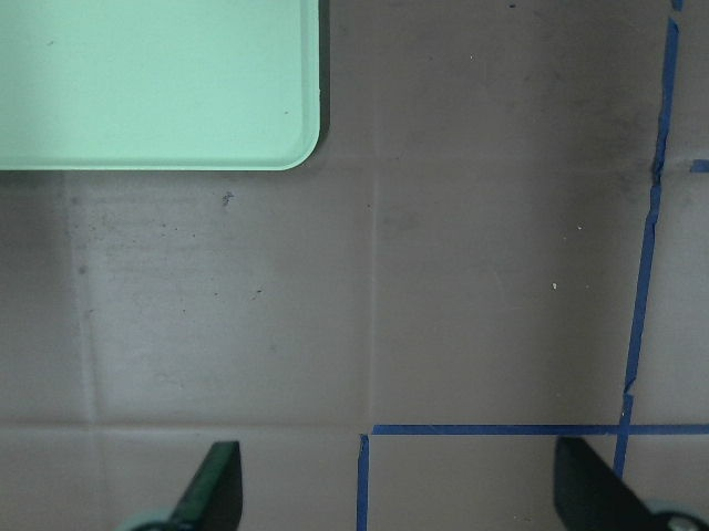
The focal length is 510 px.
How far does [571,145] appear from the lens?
0.414 m

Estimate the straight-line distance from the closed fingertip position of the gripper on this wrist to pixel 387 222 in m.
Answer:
0.282

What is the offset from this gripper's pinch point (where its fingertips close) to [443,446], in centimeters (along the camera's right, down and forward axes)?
(6.8, 10.6, 30.9)

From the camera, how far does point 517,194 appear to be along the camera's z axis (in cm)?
42.2

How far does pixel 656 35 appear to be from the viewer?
39.7cm

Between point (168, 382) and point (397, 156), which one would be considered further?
point (168, 382)

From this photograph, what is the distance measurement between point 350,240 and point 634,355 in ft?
0.888

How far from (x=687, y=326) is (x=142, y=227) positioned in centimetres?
47.4

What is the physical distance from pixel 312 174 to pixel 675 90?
29.5 cm

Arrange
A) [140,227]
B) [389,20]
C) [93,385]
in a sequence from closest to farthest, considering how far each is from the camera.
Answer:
[389,20]
[140,227]
[93,385]

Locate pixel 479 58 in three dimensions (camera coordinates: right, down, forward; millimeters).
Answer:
(96, -163, 399)

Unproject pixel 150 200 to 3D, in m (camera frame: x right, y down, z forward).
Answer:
(-0.168, -0.054, 0.418)

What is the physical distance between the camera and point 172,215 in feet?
1.382

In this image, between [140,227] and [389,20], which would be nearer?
[389,20]

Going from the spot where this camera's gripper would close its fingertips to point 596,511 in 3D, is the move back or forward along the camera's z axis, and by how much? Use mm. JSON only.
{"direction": "back", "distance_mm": 41}

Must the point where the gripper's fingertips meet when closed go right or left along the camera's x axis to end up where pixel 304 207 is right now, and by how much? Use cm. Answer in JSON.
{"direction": "left", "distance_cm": 5.5}

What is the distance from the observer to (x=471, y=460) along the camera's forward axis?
1.553ft

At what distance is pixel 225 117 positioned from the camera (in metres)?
0.405

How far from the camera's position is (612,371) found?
0.456 meters

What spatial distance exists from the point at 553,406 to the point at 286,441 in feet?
0.798

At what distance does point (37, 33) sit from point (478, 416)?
1.566ft

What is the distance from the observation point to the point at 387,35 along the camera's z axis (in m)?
0.395

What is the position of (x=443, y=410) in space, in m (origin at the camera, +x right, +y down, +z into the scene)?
(0.079, 0.129, 0.462)

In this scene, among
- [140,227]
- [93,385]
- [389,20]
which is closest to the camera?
[389,20]

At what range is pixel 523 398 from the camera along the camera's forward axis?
0.461 metres

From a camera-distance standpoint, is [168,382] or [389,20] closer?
[389,20]

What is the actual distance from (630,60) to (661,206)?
121 mm
